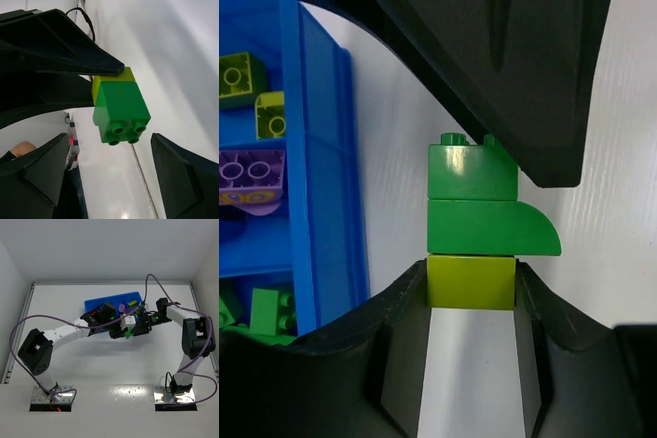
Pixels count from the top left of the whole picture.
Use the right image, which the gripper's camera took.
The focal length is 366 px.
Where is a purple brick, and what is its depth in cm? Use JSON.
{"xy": [234, 172], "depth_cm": 23.6}
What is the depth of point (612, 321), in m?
0.266
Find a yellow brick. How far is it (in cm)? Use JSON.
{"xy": [471, 285], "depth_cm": 12.8}
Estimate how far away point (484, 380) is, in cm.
27.2
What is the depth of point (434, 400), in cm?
27.5
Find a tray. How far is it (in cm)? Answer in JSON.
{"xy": [327, 187], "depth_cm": 23.8}
